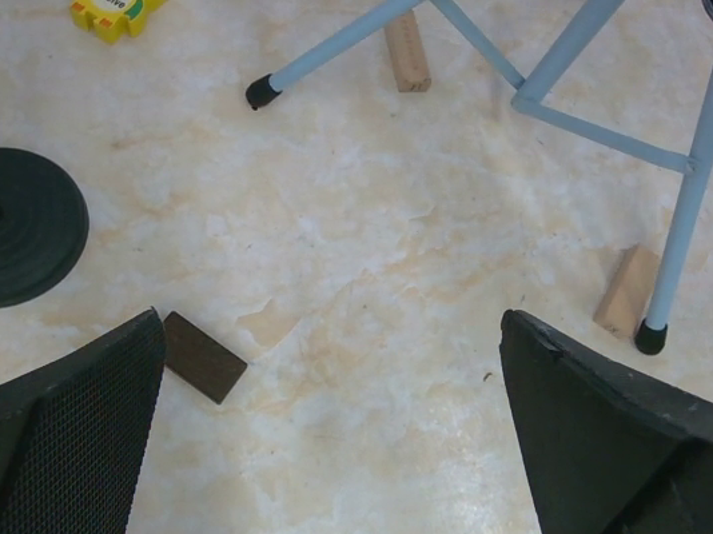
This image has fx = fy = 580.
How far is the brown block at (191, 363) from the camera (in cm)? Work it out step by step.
Actual size ≈ 2.9 cm
Edges: (181, 377), (210, 338)
Size in pixels = √((210 − 181)² + (377 − 338)²) = 49 px
Depth = focal length × actual size / size in pixels = 580 × 2.9 / 49 = 34.3 cm
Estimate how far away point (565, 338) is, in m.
0.124
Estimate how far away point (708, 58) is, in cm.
56.4
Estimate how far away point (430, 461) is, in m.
0.376
